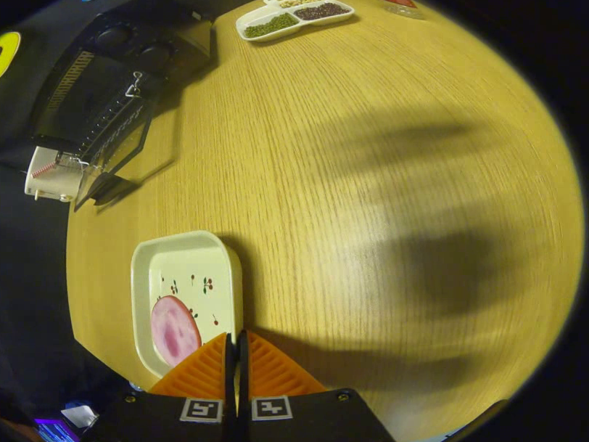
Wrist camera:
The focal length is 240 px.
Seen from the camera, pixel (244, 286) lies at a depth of fifteen centimetres.
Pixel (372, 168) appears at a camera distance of thirteen centimetres.
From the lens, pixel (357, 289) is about twelve centimetres away.
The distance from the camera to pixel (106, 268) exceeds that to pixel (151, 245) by eight centimetres.
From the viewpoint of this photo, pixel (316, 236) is fourteen centimetres away.
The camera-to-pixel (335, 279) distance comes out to thirteen centimetres.
